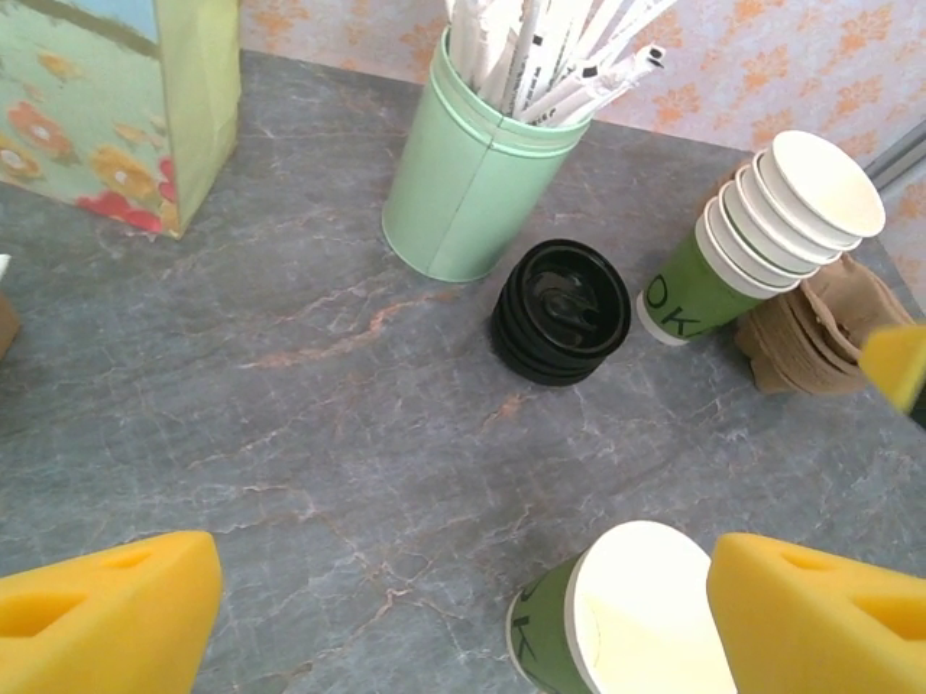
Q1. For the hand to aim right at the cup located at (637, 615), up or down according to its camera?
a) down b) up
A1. a)

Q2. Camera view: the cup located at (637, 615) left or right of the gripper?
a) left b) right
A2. b)

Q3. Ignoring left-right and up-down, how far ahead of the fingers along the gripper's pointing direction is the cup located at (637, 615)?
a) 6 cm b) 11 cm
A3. b)

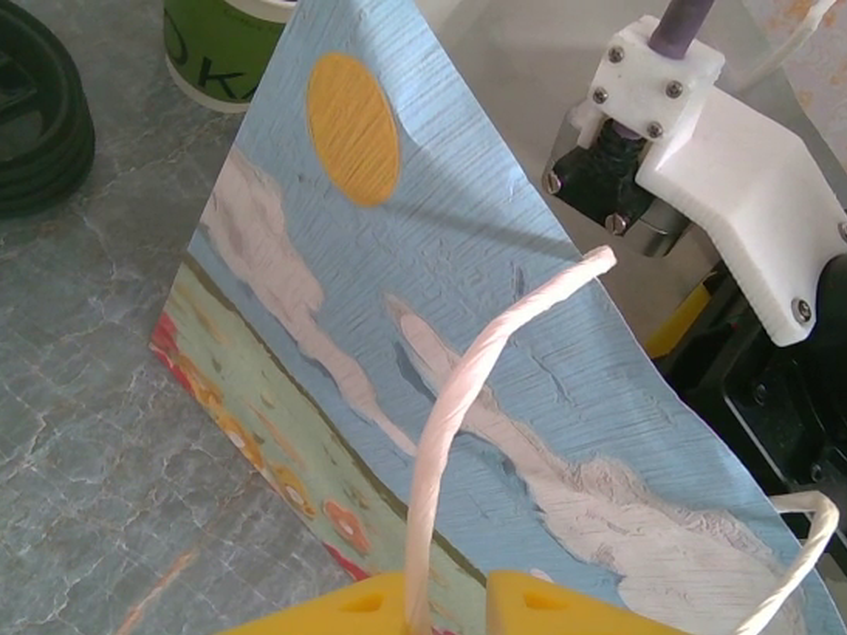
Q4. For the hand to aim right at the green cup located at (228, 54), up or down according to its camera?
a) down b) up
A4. b)

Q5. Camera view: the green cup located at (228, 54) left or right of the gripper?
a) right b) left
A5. b)

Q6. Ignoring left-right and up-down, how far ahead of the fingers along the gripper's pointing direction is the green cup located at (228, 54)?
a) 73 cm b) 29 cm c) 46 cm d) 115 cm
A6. b)

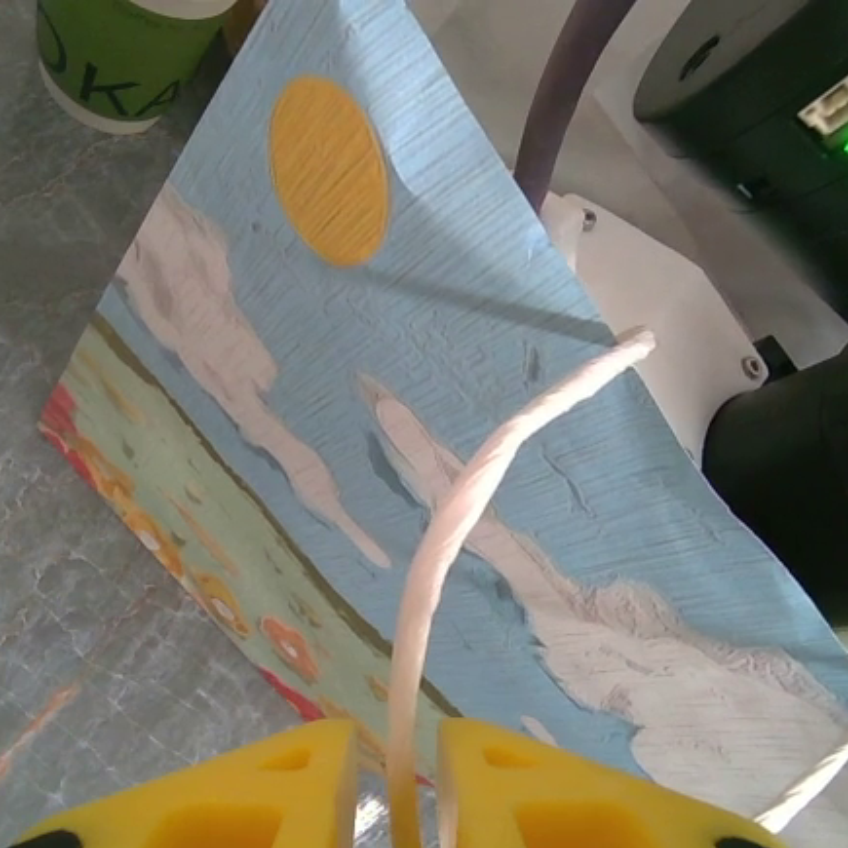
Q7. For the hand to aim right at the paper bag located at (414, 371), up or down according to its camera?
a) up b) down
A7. a)

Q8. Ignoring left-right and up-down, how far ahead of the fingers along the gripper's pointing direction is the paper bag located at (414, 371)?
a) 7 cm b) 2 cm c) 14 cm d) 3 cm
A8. a)

